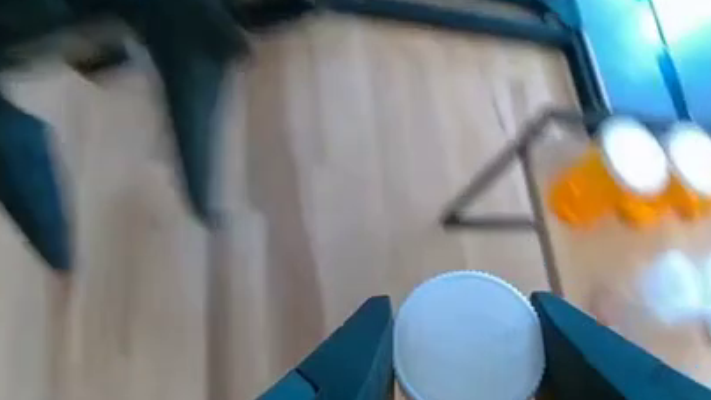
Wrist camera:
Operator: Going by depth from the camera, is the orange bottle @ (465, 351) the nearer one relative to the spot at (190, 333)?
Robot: yes
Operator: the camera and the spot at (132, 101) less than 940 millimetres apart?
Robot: yes
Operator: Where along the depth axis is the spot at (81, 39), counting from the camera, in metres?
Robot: 0.22 metres
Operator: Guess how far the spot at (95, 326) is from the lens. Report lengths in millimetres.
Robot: 402 millimetres
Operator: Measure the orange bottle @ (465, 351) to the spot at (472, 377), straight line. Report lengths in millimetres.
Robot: 4 millimetres
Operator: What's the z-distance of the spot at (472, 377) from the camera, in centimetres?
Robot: 9 centimetres
